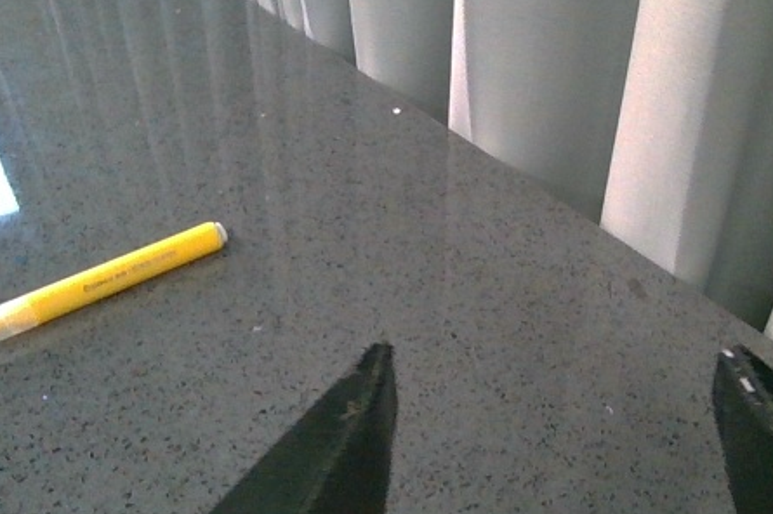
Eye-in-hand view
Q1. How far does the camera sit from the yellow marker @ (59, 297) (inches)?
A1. About 13.2 inches.

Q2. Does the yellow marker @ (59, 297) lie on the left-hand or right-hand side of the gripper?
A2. Left.

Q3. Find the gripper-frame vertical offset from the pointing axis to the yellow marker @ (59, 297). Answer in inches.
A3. Down by 5.3 inches.

